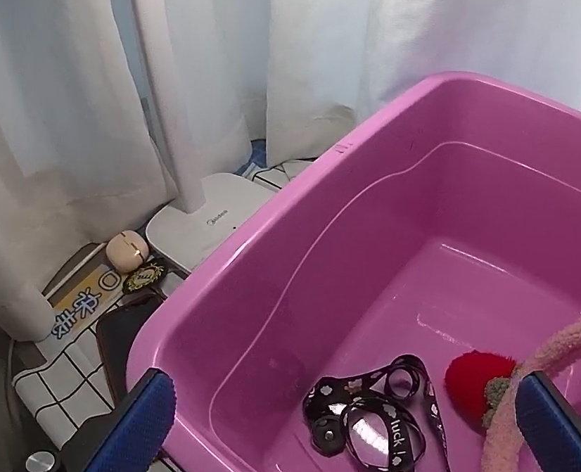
fluffy pink headband position in the image = (509, 455)
lens-to-black ribbon strap distance = 29.0 centimetres
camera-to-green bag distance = can't see any green bag
pixel (308, 188) z distance from camera = 24.0 centimetres
